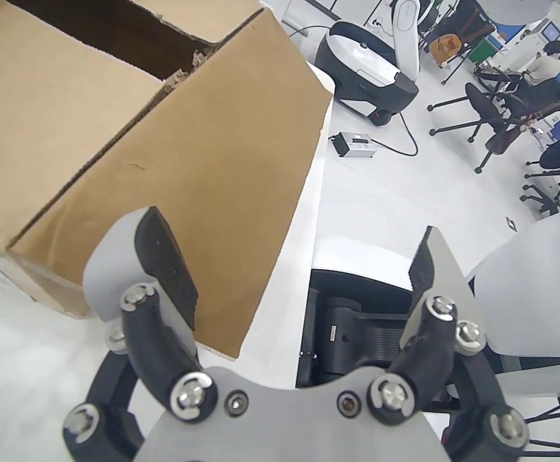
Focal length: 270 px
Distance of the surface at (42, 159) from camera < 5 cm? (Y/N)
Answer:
N.
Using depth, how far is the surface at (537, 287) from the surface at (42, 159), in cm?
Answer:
49.1 cm.
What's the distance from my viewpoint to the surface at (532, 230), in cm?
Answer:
35.7 cm.
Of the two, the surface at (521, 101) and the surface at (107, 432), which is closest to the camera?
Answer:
The surface at (107, 432).
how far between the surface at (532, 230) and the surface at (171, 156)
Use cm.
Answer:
47.7 cm.
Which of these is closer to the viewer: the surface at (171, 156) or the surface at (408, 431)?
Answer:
The surface at (408, 431).
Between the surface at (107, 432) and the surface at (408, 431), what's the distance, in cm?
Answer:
7.1 cm.
